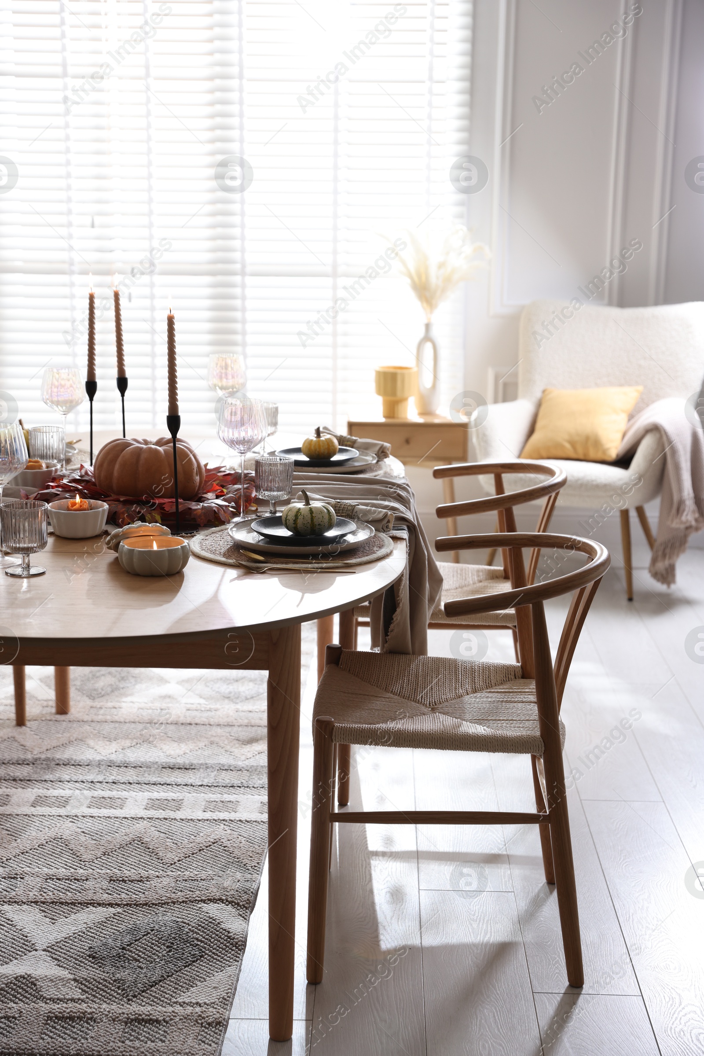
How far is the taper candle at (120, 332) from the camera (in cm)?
202.9
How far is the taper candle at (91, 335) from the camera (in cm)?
202.0
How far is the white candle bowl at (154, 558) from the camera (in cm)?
143.8
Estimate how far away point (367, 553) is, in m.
1.548
